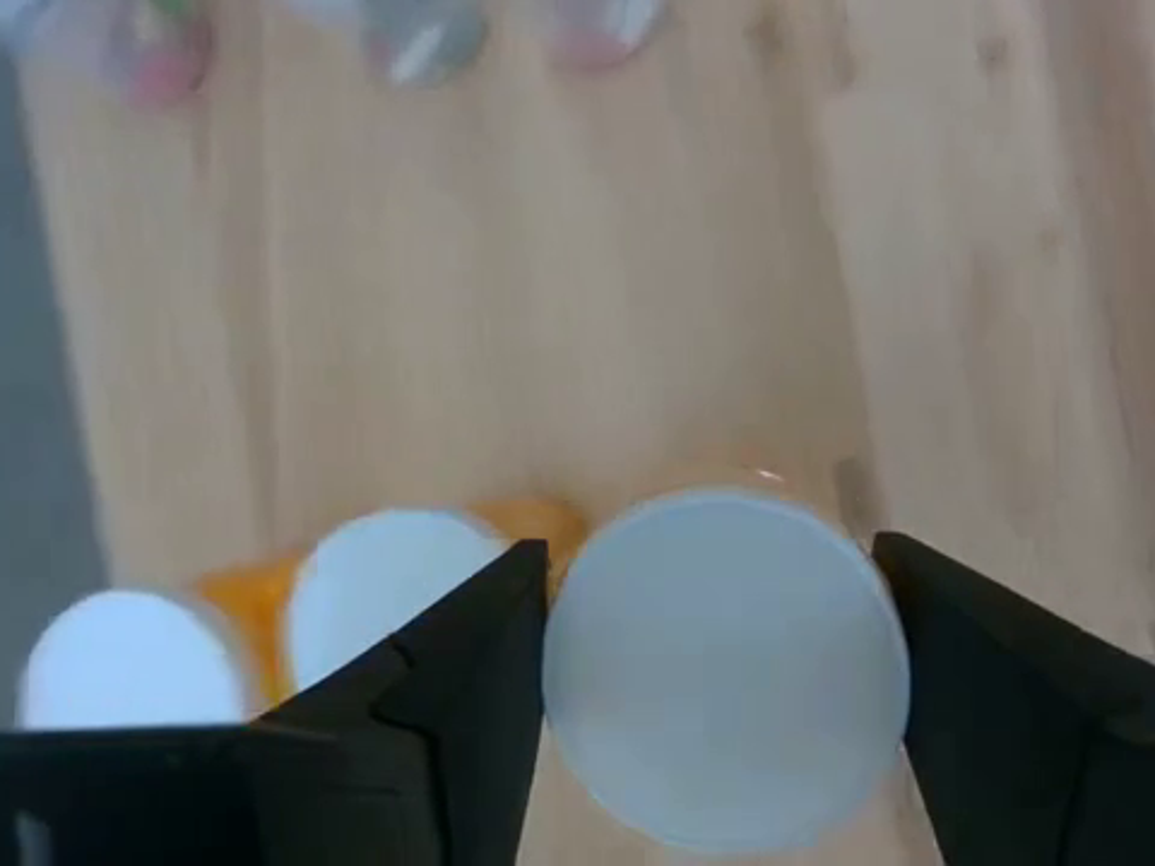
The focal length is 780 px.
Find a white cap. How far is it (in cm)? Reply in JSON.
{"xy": [725, 636], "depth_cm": 9.3}
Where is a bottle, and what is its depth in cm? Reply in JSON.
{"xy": [135, 44], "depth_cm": 19.8}
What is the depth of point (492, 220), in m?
0.19
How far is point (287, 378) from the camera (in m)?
0.20
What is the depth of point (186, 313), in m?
0.21
